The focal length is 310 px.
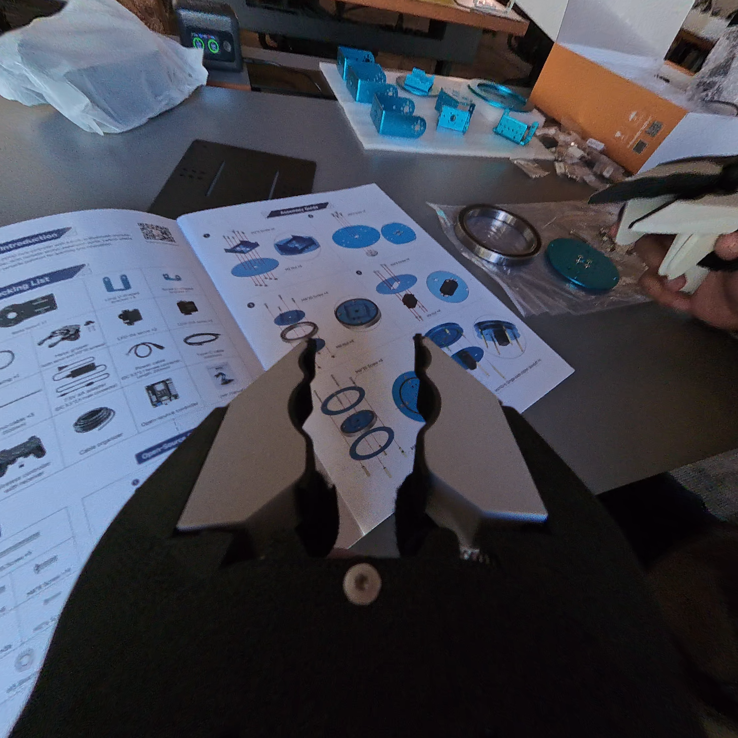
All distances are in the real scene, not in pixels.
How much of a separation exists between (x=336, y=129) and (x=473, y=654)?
0.519 m

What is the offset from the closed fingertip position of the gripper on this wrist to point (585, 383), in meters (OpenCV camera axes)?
(0.175, 0.026, 0.097)

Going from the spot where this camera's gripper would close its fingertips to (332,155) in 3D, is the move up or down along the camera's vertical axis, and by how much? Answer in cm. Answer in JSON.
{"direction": "up", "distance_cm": 24.4}

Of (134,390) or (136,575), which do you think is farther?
(134,390)

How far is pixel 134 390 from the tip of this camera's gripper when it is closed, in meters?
0.128

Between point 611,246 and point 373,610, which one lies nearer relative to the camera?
point 373,610

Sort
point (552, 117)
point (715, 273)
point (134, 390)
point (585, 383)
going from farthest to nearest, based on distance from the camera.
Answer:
point (552, 117) → point (715, 273) → point (585, 383) → point (134, 390)

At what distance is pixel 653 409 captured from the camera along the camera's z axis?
0.247 meters

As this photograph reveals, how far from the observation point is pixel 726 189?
237 millimetres

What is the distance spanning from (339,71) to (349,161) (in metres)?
0.284

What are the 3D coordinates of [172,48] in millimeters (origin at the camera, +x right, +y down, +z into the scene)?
(-227, -370, 358)

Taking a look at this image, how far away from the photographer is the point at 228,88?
0.421m

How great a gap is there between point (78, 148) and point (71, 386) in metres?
0.281

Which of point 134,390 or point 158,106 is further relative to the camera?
point 158,106

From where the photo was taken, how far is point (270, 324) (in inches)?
8.72

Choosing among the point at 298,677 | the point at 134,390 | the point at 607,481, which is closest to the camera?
the point at 298,677

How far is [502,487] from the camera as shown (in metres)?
0.069

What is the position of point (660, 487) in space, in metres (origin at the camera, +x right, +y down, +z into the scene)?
(0.269, 0.109, 0.285)

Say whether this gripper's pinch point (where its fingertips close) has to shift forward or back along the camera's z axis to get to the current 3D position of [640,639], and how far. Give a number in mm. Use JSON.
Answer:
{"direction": "back", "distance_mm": 105}

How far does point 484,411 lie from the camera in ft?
0.298

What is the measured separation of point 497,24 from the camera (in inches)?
42.19

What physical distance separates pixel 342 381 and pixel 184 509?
0.147m

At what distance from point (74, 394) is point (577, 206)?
55.0 cm

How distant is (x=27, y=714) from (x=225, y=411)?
60 millimetres

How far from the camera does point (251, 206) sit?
0.953 ft

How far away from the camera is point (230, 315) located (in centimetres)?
21.8

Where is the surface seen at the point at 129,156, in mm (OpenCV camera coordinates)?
(-234, -207, 302)
